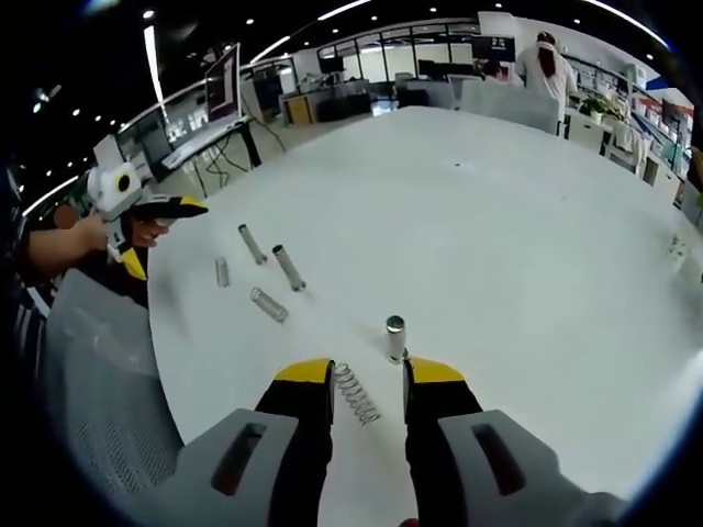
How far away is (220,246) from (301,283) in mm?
198

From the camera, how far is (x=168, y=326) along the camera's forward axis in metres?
0.23

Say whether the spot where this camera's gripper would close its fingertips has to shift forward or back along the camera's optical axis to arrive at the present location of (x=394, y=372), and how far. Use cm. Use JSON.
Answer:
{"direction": "forward", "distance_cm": 3.9}

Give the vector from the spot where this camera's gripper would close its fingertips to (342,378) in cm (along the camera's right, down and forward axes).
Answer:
(-1.9, 3.2, 4.2)

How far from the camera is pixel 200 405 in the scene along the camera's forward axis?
15.3 centimetres

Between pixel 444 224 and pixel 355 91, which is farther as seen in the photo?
pixel 355 91

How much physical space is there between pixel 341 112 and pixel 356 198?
4971mm

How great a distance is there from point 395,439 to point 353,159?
500 mm

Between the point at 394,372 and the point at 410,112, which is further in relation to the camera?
the point at 410,112

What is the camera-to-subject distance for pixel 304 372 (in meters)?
0.09

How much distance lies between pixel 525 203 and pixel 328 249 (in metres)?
0.30

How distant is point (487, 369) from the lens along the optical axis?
0.15m

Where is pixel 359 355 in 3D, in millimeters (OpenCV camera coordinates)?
(-1, 78, 180)

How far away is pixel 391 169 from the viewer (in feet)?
1.35

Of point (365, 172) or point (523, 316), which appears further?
point (365, 172)

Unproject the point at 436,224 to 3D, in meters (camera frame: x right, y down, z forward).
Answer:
(0.095, -0.045, 0.280)

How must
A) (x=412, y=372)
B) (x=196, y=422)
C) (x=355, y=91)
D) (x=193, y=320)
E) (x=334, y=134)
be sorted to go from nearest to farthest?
1. (x=412, y=372)
2. (x=196, y=422)
3. (x=193, y=320)
4. (x=334, y=134)
5. (x=355, y=91)

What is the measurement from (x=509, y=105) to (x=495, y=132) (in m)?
0.33

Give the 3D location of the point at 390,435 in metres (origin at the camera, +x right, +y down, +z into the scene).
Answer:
(0.021, 0.124, 0.129)

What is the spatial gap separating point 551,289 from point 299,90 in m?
5.81

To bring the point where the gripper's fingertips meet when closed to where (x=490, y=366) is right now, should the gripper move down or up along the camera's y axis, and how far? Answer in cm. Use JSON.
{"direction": "down", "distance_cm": 2.3}

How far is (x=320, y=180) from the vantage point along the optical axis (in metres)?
0.43

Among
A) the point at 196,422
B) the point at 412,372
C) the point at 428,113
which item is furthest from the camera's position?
the point at 428,113

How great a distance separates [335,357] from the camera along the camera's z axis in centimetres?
18.2

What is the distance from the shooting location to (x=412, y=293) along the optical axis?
215 mm

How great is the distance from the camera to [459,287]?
0.21m

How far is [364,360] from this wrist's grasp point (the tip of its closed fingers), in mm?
54
